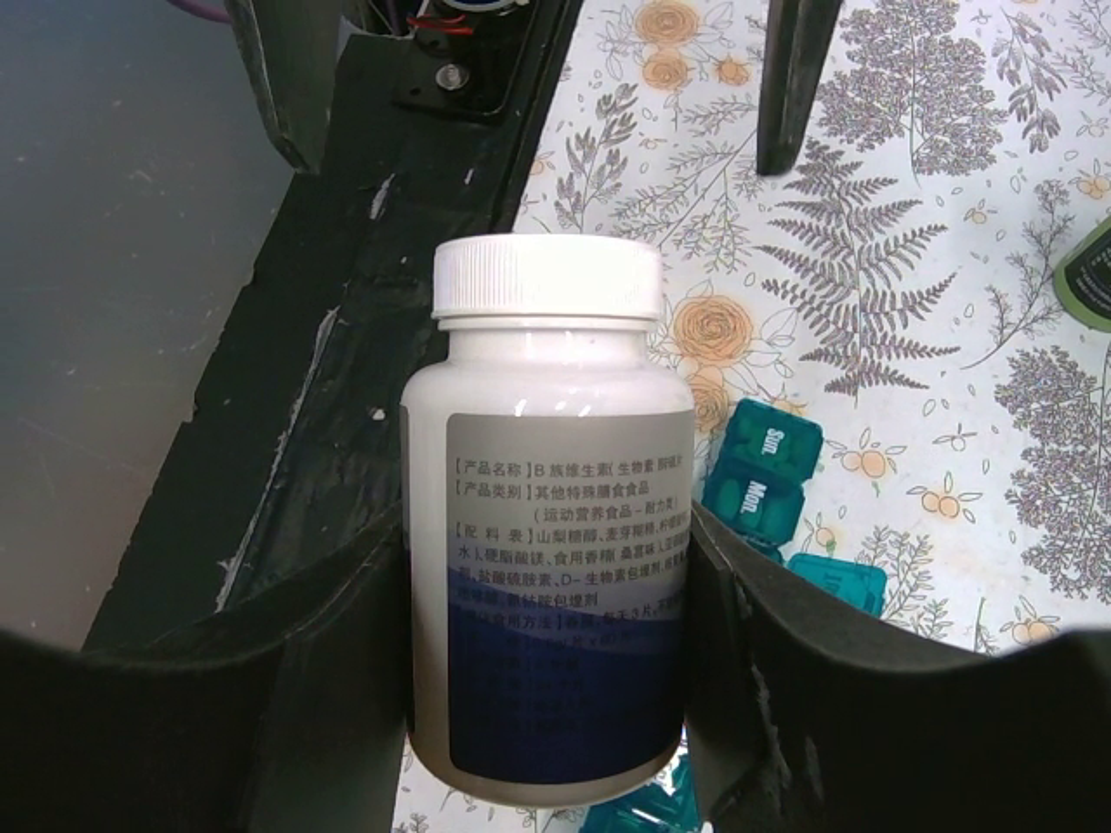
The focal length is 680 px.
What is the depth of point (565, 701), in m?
0.100
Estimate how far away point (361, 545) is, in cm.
11.2
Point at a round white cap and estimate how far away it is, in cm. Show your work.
Position in the image: (587, 276)
Edge pixels: (435, 276), (660, 278)
Size in pixels = √((660 − 435)² + (278 − 276)²) = 225 px
Real size ≈ 3.6 cm
Distance = focal length × real size ÷ size in pixels = 680 × 3.6 ÷ 225 = 10.9 cm
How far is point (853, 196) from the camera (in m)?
0.365
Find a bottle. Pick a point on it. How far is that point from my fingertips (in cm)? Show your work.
Where the fingertips would meet: pixel (549, 512), depth ≈ 14.9 cm
Bottle: pixel (549, 441), depth ≈ 9.6 cm
Forward = object depth − fingertip depth = 9.6 − 14.9 = -5.3 cm
Right of the fingertips ≈ 0.0 cm
Down from the fingertips ≈ -1.7 cm
Distance = √(forward² + right² + down²) = √((-5.3)² + 0.0² + (-1.7)²) = 5.6 cm
